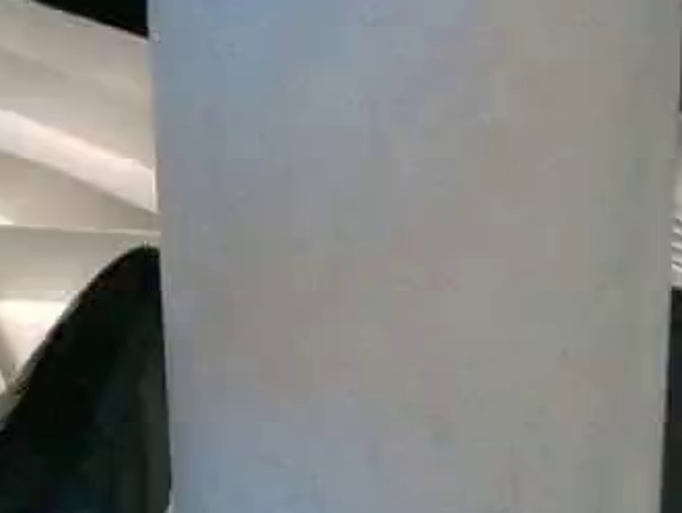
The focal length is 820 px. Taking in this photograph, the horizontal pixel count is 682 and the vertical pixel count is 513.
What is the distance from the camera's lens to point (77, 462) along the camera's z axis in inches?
2.56

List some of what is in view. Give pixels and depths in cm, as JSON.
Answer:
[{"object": "tube", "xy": [408, 244], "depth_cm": 6.6}]

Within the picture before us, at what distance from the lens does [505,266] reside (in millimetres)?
67

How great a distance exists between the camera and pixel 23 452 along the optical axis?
6.5 cm

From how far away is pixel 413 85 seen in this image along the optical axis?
64 mm

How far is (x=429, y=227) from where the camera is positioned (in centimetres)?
6.6

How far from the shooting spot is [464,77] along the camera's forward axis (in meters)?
0.064
